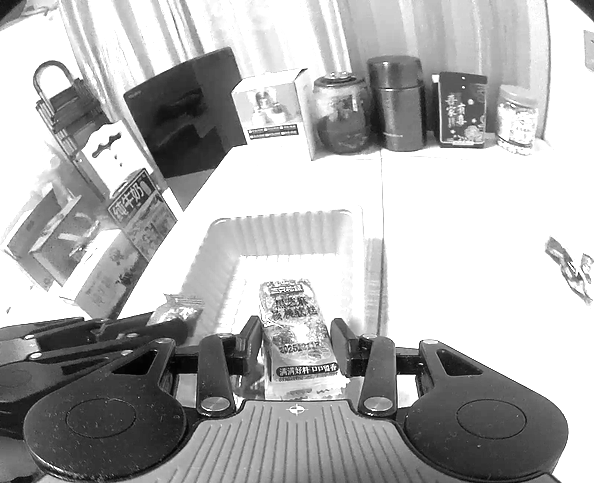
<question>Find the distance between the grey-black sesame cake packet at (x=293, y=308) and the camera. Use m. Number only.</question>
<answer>0.145</answer>
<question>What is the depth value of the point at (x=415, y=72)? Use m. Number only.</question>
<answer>0.397</answer>
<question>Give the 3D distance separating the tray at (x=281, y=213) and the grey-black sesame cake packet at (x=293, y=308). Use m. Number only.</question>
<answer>0.224</answer>
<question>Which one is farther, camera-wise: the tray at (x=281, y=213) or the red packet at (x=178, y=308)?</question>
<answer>tray</answer>
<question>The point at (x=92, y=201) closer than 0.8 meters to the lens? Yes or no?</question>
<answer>no</answer>
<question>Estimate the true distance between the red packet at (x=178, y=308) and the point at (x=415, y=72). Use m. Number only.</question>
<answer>0.535</answer>
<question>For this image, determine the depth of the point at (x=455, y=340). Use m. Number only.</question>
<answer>0.246</answer>
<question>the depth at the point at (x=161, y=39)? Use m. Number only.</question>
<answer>1.085</answer>
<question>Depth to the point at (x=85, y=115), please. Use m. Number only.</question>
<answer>1.417</answer>
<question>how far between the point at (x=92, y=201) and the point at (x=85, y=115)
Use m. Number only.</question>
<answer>0.697</answer>
